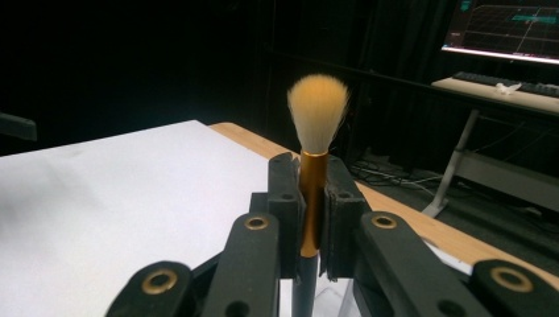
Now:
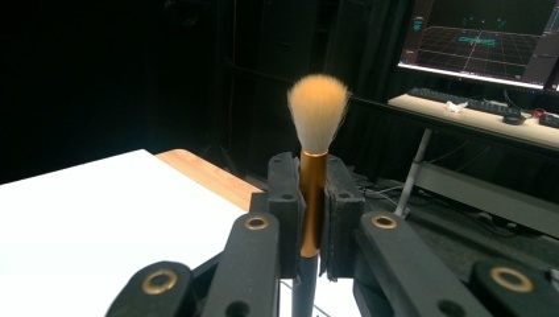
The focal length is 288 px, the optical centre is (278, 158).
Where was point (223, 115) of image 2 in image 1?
[261, 100]
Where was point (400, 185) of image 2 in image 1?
[436, 176]
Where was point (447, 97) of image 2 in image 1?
[497, 80]
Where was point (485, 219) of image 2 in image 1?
[533, 215]
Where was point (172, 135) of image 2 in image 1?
[211, 118]
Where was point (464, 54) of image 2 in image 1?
[518, 34]
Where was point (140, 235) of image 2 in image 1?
[202, 188]
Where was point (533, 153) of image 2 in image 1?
out of view
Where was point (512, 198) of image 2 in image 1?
out of view
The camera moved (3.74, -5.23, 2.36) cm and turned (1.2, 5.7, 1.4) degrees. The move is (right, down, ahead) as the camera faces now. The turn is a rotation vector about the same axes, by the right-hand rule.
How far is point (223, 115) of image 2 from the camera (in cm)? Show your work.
Same point in image 1: (261, 100)
Lens distortion: small
With the camera's turn undone = (261, 100) rotated by (-1.2, -5.7, -1.4) degrees = (231, 106)
Disparity in y = 106 − 115 = -9 px, too small to triangulate
Depth ≈ 157.6 cm
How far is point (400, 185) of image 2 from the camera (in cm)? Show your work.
Same point in image 1: (436, 176)
Lens distortion: small
With the camera's turn undone = (436, 176) rotated by (-1.2, -5.7, -1.4) degrees = (401, 178)
Disparity in y = 178 − 185 = -7 px, too small to triangulate
Depth ≈ 206.1 cm
